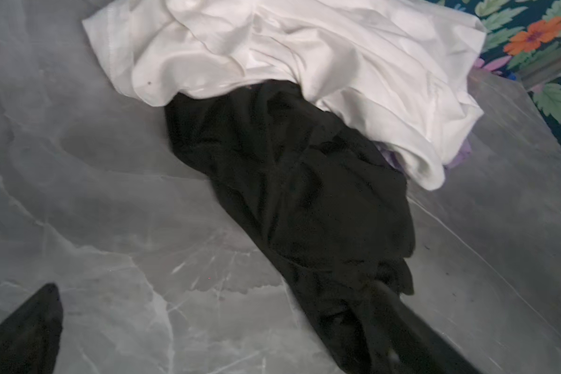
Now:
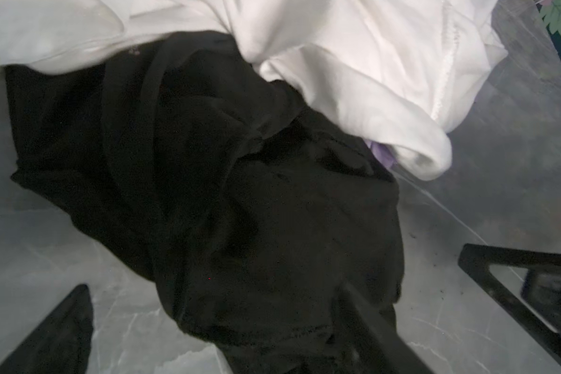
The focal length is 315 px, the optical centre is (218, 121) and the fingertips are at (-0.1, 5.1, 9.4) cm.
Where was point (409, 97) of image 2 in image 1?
[409, 123]
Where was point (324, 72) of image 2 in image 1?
[356, 103]
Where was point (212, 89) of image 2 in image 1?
[292, 107]
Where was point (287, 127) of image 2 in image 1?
[335, 137]
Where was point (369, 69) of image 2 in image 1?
[383, 103]
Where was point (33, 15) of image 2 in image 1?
[194, 65]
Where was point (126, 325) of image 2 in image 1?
[230, 257]
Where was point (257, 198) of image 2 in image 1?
[320, 169]
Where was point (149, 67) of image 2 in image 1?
[258, 94]
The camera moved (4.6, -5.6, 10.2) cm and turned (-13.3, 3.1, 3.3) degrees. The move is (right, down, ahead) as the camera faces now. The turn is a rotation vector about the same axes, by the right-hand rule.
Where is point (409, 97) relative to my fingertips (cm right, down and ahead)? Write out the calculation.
Match in image 1: (409, 123)
Lens distortion: small
With the camera's turn undone = (409, 123) rotated by (13.3, -3.1, -3.3) degrees = (389, 39)
Shift in y = 39 - 97 = -58 px
Pixels from centre = 39 - 121 = -82 px
Depth = (focal length * move down - pixels from centre * move ahead) / shift = (315 * (-5.6) - (-82) * 10.2) / (-58) = (-1764 - (-836.4)) / (-58) = -927.6 / (-58) = 16.0 cm
Right of the camera = (x - centre x) * depth / focal length = (409 - 218) * 16.0 / 315 = 9.7 cm
Down from the camera = (y - centre y) * depth / focal length = (97 - 121) * 16.0 / 315 = -1.2 cm
From the fingertips = (right, down, depth) - fingertips = (9.7, -1.2, 16.0) - (-0.1, 5.1, 9.4) = (9.8, -6.3, 6.6) cm
Between the fingers? no
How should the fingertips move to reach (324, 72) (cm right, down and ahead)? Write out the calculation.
Match in image 1: (356, 103)
Lens distortion: small
With the camera's turn undone = (356, 103) rotated by (13.3, -3.1, -3.3) degrees = (338, 21)
Shift in y = 21 - 72 = -51 px
Pixels from centre = 21 - 121 = -100 px
Depth = (focal length * move down - pixels from centre * move ahead) / shift = (315 * (-5.6) - (-100) * 10.2) / (-51) = (-1764 - (-1020)) / (-51) = -744 / (-51) = 14.6 cm
Right of the camera ~ 4.9 cm
Down from the camera ~ -2.1 cm
From the fingertips = (right, down, depth) - fingertips = (4.9, -2.1, 14.6) - (-0.1, 5.1, 9.4) = (5.0, -7.2, 5.2) cm
Between the fingers? no
